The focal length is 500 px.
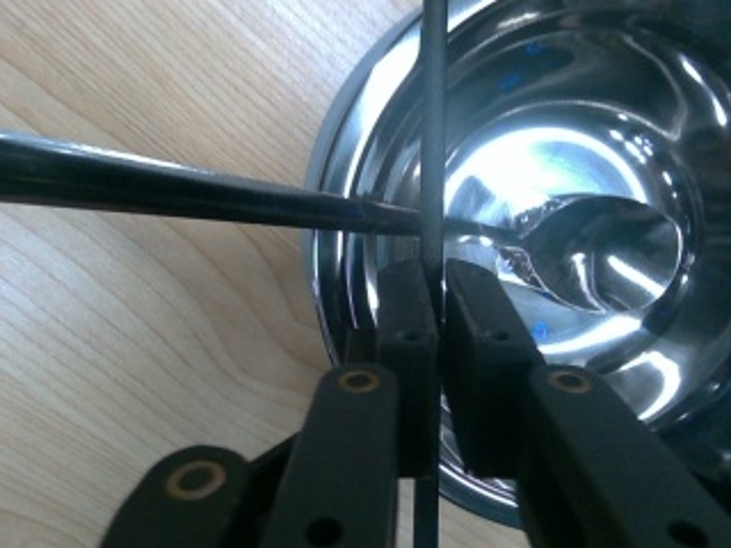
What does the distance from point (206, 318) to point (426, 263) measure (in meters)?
0.093

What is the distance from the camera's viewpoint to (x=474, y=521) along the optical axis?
172 millimetres

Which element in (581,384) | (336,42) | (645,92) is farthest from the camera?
(336,42)

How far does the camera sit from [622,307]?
14.4 centimetres

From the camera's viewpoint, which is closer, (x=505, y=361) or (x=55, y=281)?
(x=505, y=361)

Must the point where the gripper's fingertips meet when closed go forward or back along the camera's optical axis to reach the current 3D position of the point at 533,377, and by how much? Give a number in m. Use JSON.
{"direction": "back", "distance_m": 0.041}

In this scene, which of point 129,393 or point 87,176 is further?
point 129,393

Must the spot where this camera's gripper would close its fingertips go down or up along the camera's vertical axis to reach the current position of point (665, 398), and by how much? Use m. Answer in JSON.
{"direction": "down", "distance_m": 0.030}

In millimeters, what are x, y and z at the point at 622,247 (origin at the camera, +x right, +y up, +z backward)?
(74, 8, -139)

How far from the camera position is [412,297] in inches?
3.42

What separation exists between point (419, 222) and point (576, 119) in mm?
76

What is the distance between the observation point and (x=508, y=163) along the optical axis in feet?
0.480

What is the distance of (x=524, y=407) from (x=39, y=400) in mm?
162

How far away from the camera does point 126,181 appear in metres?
0.081

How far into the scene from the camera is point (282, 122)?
6.04 inches

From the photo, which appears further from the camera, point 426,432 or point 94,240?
point 94,240

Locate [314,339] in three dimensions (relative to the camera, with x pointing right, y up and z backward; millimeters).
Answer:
(-16, -21, -163)

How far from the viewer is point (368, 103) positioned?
9.5 centimetres

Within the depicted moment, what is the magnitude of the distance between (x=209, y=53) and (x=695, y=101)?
13.8cm

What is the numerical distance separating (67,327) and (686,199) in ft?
0.639

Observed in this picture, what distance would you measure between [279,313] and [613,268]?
0.337 ft

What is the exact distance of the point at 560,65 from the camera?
0.111 meters

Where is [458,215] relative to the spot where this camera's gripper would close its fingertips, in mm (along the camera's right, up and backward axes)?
(13, 23, -32)

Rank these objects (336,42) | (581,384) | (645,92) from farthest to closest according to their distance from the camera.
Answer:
1. (336,42)
2. (645,92)
3. (581,384)

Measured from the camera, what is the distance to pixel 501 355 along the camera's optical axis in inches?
2.86

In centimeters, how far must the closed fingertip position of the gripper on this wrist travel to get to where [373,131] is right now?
3.9

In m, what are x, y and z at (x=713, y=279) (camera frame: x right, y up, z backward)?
(0.102, -0.002, -0.140)
